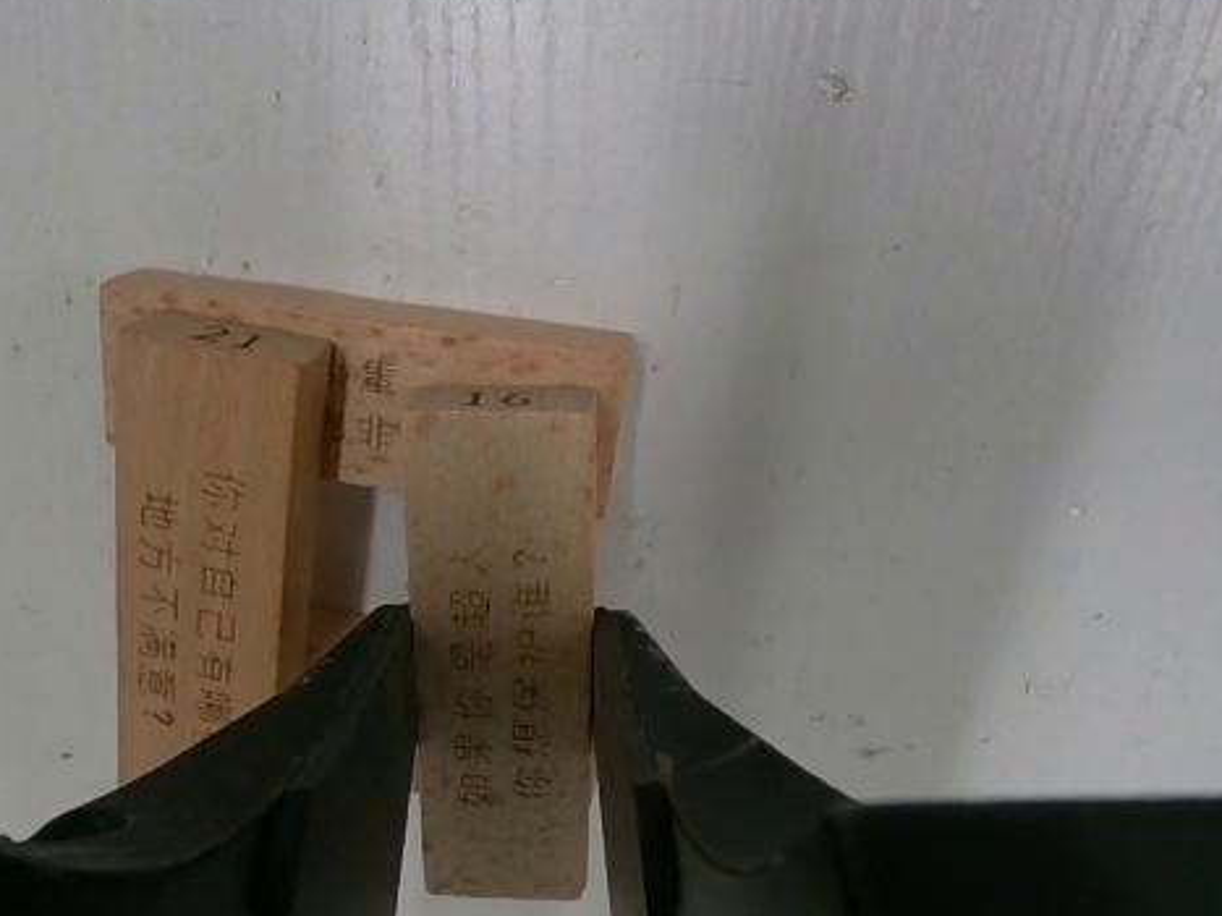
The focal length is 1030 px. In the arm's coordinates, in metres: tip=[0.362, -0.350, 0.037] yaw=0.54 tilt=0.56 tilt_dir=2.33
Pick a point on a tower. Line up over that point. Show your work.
Tower: at (372, 362)
Going straight down, the gripper lands at: (501, 631)
Gap right in the image ≈ -0.018 m
Gap up in the image ≈ 0.039 m
Image right, in the arm's axes = (cos(yaw), sin(yaw)) = (cos(0.54), sin(0.54)) = (0.858, 0.514)
Image up, in the arm's axes = (-sin(yaw), cos(yaw)) = (-0.514, 0.858)
Move = gap right × image right + gap up × image up = -0.018 × (0.858, 0.514) + 0.039 × (-0.514, 0.858) = (-0.035, 0.024) m
New position = tip + move = (0.362, -0.350) + (-0.035, 0.024) = (0.327, -0.326) m
Length of the move = √((-0.035)² + 0.024²) = 0.042 m
Lined up to begin with (within 0.02 m)? 0.042 ≥ 0.02, so no
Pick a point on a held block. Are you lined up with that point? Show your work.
Held block: at (503, 493)
Going straight down, the gripper lands at: (501, 631)
Gap right in the image ≈ 0.002 m
Gap up in the image ≈ 0.025 m
Image right, in the arm's axes = (cos(yaw), sin(yaw)) = (cos(0.54), sin(0.54)) = (0.858, 0.514)
Image up, in the arm's axes = (-sin(yaw), cos(yaw)) = (-0.514, 0.858)
Move = gap right × image right + gap up × image up = 0.002 × (0.858, 0.514) + 0.025 × (-0.514, 0.858) = (-0.011, 0.022) m
New position = tip + move = (0.362, -0.350) + (-0.011, 0.022) = (0.351, -0.328) m
Length of the move = √((-0.011)² + 0.022²) = 0.025 m
Lined up (within 0.02 m)? 0.025 ≥ 0.02, so no
